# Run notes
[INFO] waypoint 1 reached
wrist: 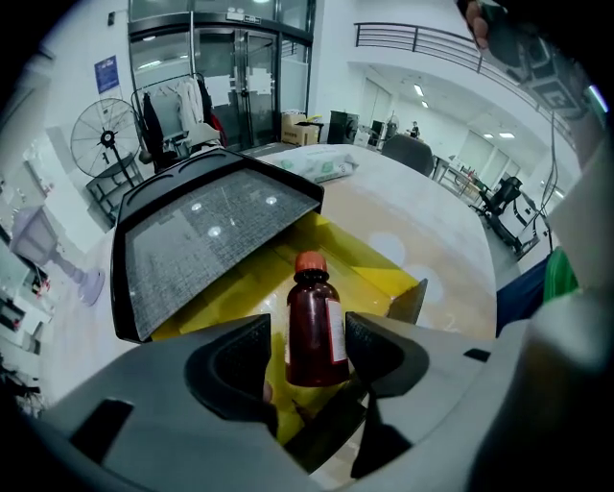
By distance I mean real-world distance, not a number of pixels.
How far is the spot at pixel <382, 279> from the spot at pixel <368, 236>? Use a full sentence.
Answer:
The direct distance between the spot at pixel <382, 279> and the spot at pixel <368, 236> works out to 9.0 cm.
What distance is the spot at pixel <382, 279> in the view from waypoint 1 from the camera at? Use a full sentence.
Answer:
The camera sees the spot at pixel <382, 279> in the view from waypoint 1 at a depth of 15.9 cm.
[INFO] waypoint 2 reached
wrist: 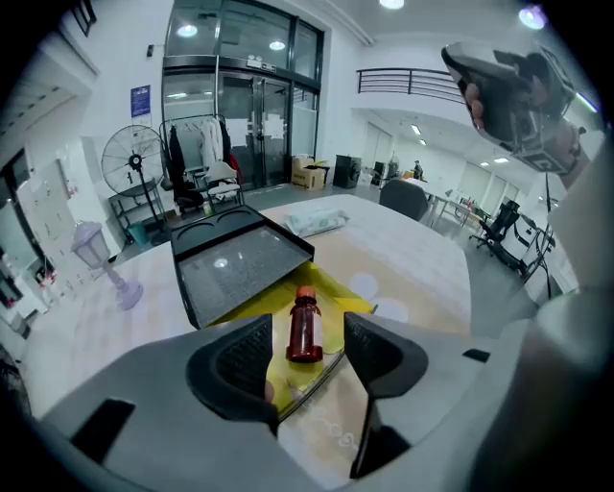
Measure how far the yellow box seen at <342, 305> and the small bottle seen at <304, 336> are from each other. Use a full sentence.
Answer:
Measured in 3D, the distance from the yellow box seen at <342, 305> to the small bottle seen at <304, 336> is 11.0 cm.
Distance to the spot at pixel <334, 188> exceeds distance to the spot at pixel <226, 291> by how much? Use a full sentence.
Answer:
Taking the spot at pixel <226, 291> as the reference, the spot at pixel <334, 188> is farther away by 375.0 cm.
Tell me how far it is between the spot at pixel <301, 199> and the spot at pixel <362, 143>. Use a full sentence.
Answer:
Measured point to point, the spot at pixel <301, 199> and the spot at pixel <362, 143> are 433.3 cm apart.
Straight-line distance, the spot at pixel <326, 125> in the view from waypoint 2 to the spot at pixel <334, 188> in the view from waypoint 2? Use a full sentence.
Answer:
Going straight from the spot at pixel <326, 125> in the view from waypoint 2 to the spot at pixel <334, 188> in the view from waypoint 2 covers 189.0 cm.
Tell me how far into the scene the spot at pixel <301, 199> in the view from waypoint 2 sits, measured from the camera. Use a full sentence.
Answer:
Along the camera's viewing axis, the spot at pixel <301, 199> in the view from waypoint 2 is 305.2 cm out.
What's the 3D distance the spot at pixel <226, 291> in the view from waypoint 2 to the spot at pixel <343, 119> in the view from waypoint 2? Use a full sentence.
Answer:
The spot at pixel <343, 119> in the view from waypoint 2 lies at a distance from the spot at pixel <226, 291> in the view from waypoint 2 of about 554.1 cm.
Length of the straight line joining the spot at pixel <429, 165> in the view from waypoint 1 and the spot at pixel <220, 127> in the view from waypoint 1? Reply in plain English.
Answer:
Straight-line distance, the spot at pixel <429, 165> in the view from waypoint 1 to the spot at pixel <220, 127> in the view from waypoint 1: 296.8 cm.
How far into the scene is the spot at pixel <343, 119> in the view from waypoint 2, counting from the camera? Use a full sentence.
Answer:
Seen from the camera, the spot at pixel <343, 119> in the view from waypoint 2 lies at a depth of 372.6 cm.
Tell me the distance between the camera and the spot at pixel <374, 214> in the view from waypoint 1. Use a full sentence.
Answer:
Measured from the camera, the spot at pixel <374, 214> in the view from waypoint 1 is 26.9 cm away.
